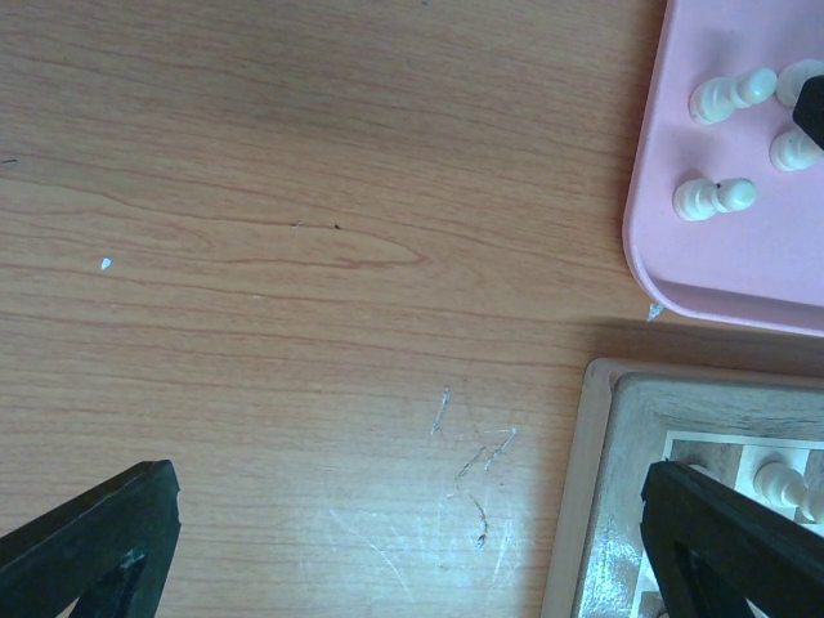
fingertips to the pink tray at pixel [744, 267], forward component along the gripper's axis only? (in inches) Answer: 4.7 inches
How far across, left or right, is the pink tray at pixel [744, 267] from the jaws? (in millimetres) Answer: Right: 136 millimetres
